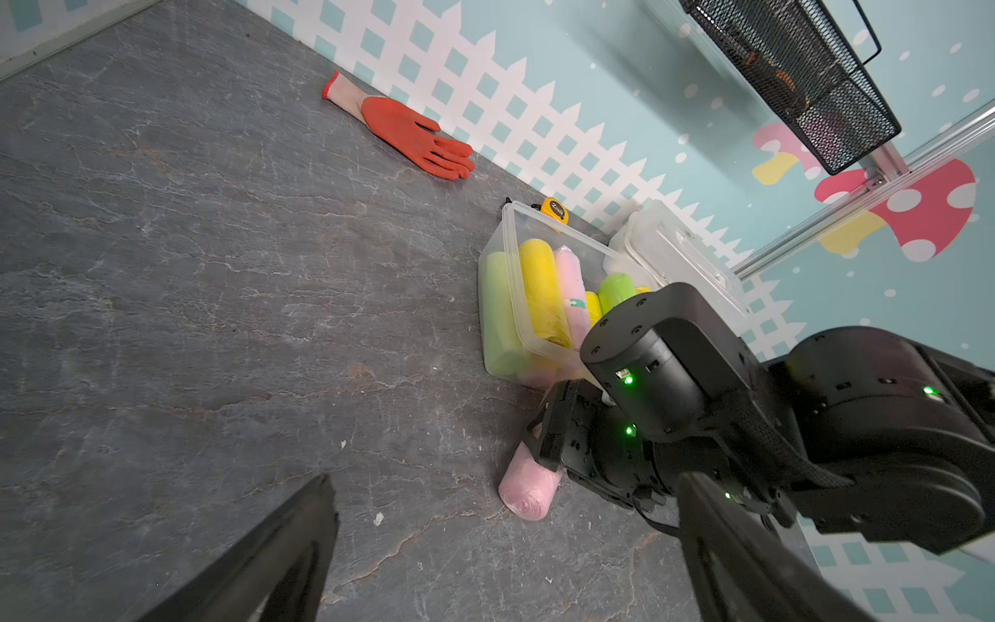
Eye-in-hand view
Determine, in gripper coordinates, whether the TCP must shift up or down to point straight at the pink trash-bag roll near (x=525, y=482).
down

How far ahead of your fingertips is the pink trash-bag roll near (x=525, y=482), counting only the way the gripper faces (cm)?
around 14.0 centimetres

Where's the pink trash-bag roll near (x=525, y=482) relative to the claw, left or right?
right

